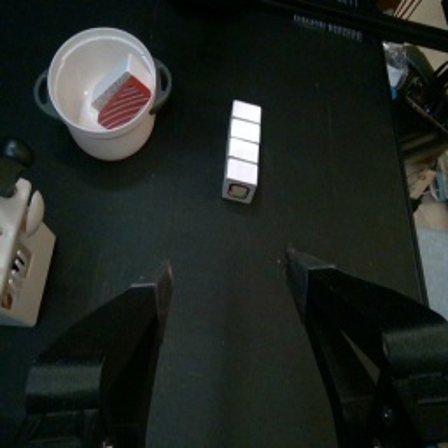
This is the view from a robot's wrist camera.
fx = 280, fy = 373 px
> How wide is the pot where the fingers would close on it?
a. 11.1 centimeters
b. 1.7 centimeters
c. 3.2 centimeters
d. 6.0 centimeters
a
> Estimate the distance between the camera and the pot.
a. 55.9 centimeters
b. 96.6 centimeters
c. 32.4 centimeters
c
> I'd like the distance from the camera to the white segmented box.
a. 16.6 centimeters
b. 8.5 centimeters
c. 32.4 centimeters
c
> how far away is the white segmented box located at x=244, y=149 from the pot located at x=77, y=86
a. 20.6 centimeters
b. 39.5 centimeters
a
